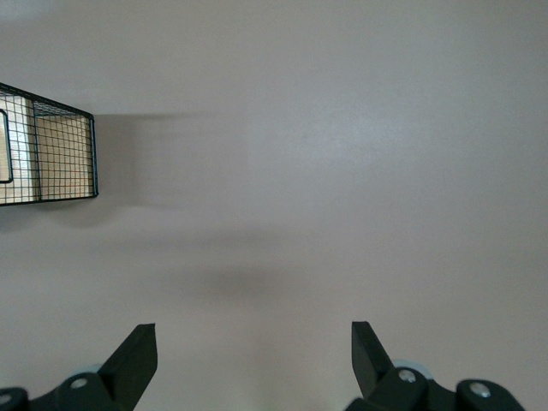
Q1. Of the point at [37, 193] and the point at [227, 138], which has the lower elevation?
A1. the point at [227, 138]

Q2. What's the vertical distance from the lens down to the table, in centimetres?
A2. ~61.4 centimetres

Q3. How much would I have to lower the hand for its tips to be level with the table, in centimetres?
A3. ~45.7 centimetres

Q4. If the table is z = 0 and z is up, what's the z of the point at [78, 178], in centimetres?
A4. ~4.8 centimetres

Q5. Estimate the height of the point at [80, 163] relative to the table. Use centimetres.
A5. ~4.0 centimetres

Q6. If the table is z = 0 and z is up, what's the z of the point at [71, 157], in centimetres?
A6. ~6.3 centimetres

